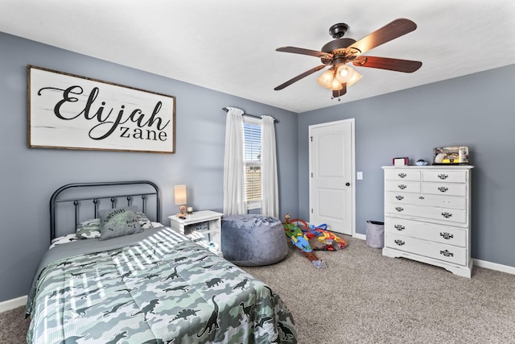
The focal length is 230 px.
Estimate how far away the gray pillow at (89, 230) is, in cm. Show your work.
Edge pixels: (76, 228), (100, 228)
Real size ≈ 23.7 cm
Size in pixels = 100 − 76 = 24 px
Depth = focal length × real size ÷ size in pixels = 230 × 23.7 ÷ 24 = 227.1 cm
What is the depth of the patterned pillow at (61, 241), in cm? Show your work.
Edge pixels: (49, 247), (78, 238)
Real size ≈ 29.7 cm
Size in pixels = √((78 − 49)² + (247 − 238)²) = 30 px
Depth = focal length × real size ÷ size in pixels = 230 × 29.7 ÷ 30 = 227.7 cm
